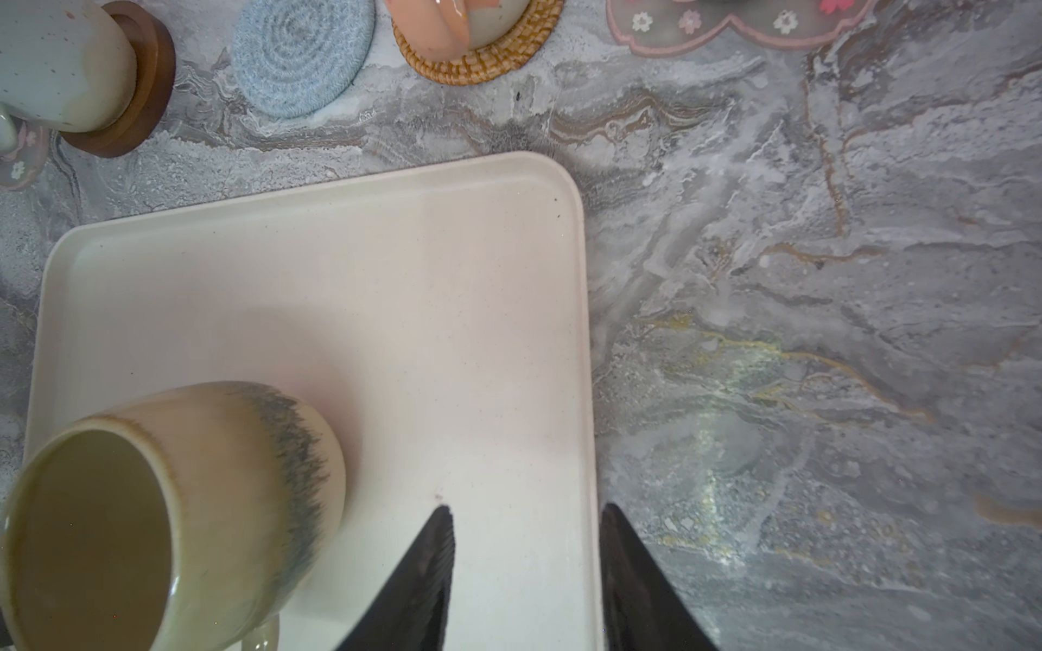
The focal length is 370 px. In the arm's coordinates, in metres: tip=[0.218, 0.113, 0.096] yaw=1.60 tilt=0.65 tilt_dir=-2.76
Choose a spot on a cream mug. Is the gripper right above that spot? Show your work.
Cream mug: pixel (175, 507)
Where the gripper would land: (564, 455)
Gap right in the picture ~ -0.108 m
Gap up in the picture ~ -0.003 m
Picture right, in the arm's axes = (cos(yaw), sin(yaw)) = (cos(1.60), sin(1.60)) = (-0.029, 1.000)
Picture up, in the arm's axes = (-sin(yaw), cos(yaw)) = (-1.000, -0.029)
Move = gap right * picture right + gap up * picture up = -0.108 * (-0.029, 1.000) + (-0.003) * (-1.000, -0.029) = (0.006, -0.108) m
Target = tip + move = (0.218, 0.113) + (0.006, -0.108) = (0.224, 0.005) m
Distance to move = sqrt(0.006**2 + (-0.108)**2) = 0.108 m
Lined up (within 0.02 m)? 0.108 >= 0.02, so no
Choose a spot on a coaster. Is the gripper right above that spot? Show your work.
Coaster: pixel (664, 28)
Where the gripper would land: (564, 455)
Gap right in the picture ~ 0.055 m
Gap up in the picture ~ 0.196 m
Picture right, in the arm's axes = (cos(yaw), sin(yaw)) = (cos(1.60), sin(1.60)) = (-0.029, 1.000)
Picture up, in the arm's axes = (-sin(yaw), cos(yaw)) = (-1.000, -0.029)
Move = gap right * picture right + gap up * picture up = 0.055 * (-0.029, 1.000) + 0.196 * (-1.000, -0.029) = (-0.198, 0.049) m
Target = tip + move = (0.218, 0.113) + (-0.198, 0.049) = (0.020, 0.162) m
Distance to move = sqrt((-0.198)**2 + 0.049**2) = 0.204 m
Lined up (within 0.02 m)? 0.204 >= 0.02, so no
